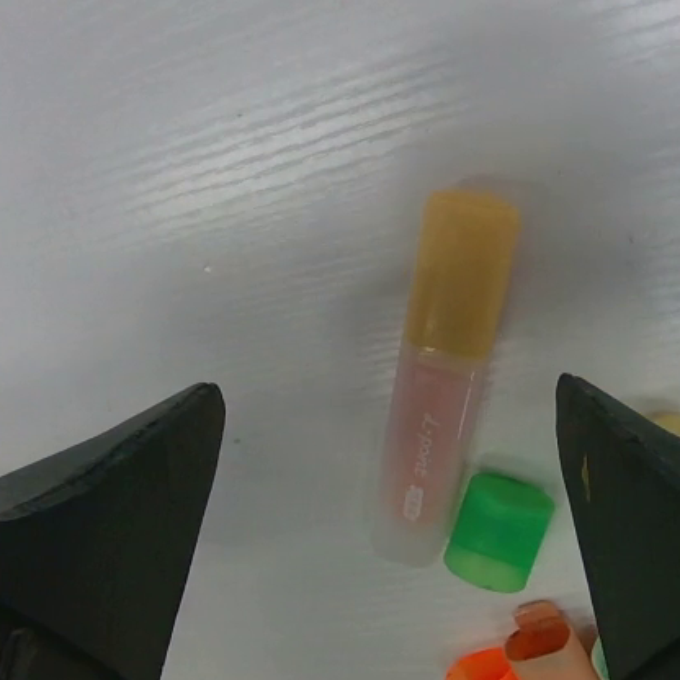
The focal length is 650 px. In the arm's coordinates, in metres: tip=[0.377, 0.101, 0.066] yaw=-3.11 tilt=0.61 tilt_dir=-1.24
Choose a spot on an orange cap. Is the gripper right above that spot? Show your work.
Orange cap: pixel (481, 675)
Where the gripper would land: (409, 360)
Error right in the picture ≈ 0.019 m
Error up in the picture ≈ -0.121 m
Picture right, in the arm's axes = (cos(yaw), sin(yaw)) = (cos(-3.11), sin(-3.11)) = (-1.000, -0.032)
Picture up, in the arm's axes = (-sin(yaw), cos(yaw)) = (0.032, -1.000)
Move = error right × picture right + error up × picture up = 0.019 × (-1.000, -0.032) + (-0.121) × (0.032, -1.000) = (-0.023, 0.120) m
Goal = tip + move = (0.377, 0.101) + (-0.023, 0.120) = (0.354, 0.221) m
Length of the move = √((-0.023)² + 0.120²) = 0.122 m
Lined up (within 0.02 m)? 0.122 ≥ 0.02, so no
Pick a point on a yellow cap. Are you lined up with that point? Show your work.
Yellow cap: pixel (469, 229)
Where the gripper would land: (409, 360)
Error right in the picture ≈ 0.016 m
Error up in the picture ≈ 0.036 m
Picture right, in the arm's axes = (cos(yaw), sin(yaw)) = (cos(-3.11), sin(-3.11)) = (-1.000, -0.032)
Picture up, in the arm's axes = (-sin(yaw), cos(yaw)) = (0.032, -1.000)
Move = error right × picture right + error up × picture up = 0.016 × (-1.000, -0.032) + 0.036 × (0.032, -1.000) = (-0.015, -0.037) m
Goal = tip + move = (0.377, 0.101) + (-0.015, -0.037) = (0.362, 0.064) m
Length of the move = √((-0.015)² + (-0.037)²) = 0.040 m
Lined up (within 0.02 m)? 0.040 ≥ 0.02, so no
